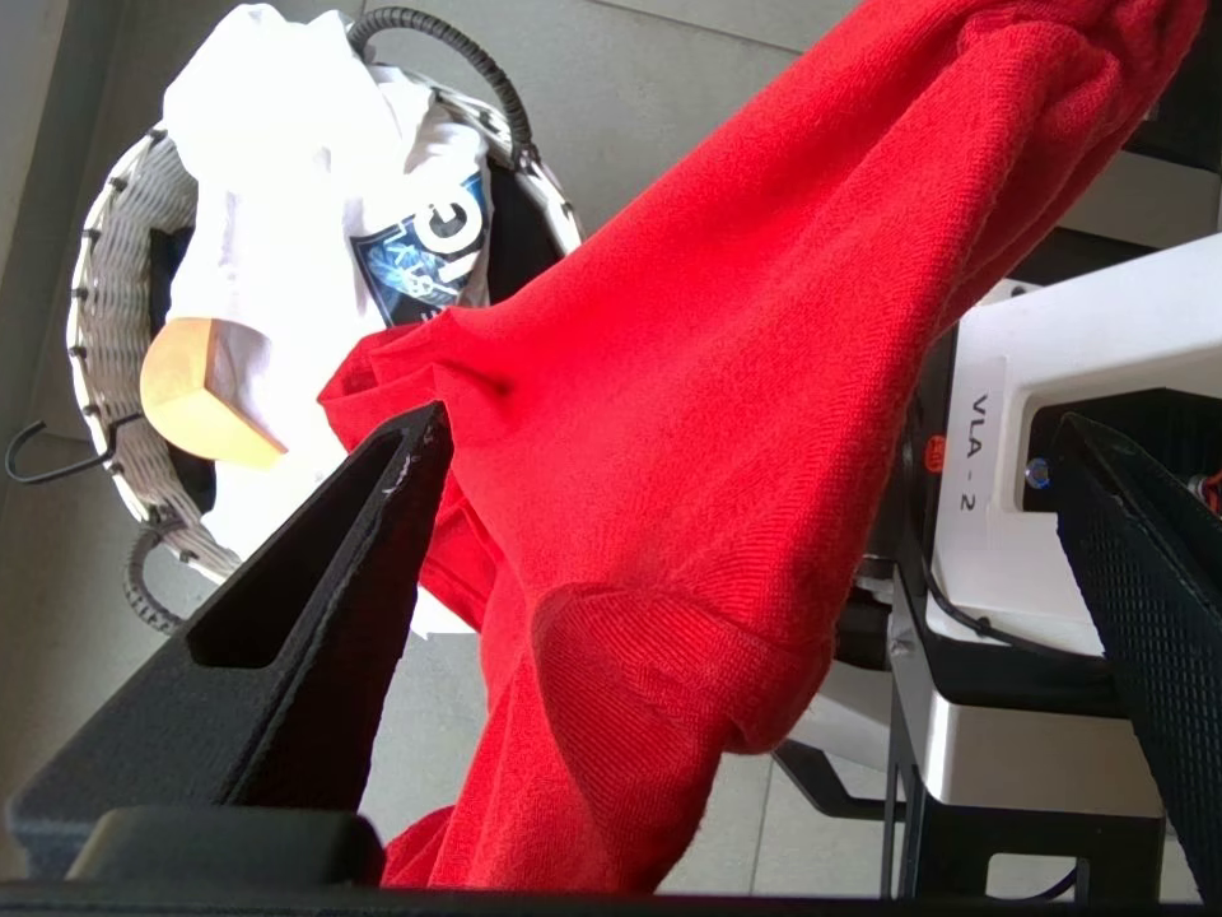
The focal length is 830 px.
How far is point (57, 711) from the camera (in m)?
0.86
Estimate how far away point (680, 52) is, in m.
0.98
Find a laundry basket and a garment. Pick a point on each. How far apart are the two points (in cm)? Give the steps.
Laundry basket: at (148, 195), depth ≈ 58.2 cm
Garment: at (335, 163), depth ≈ 57.1 cm
Gap in the image plane ≈ 13.9 cm
Depth gap = 58.2 - 57.1 = 1.1 cm
Distance = √(gap in the image plane² + depth gap²) = √(13.9² + 1.1²) = 13.9 cm
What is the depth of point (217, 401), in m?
0.56
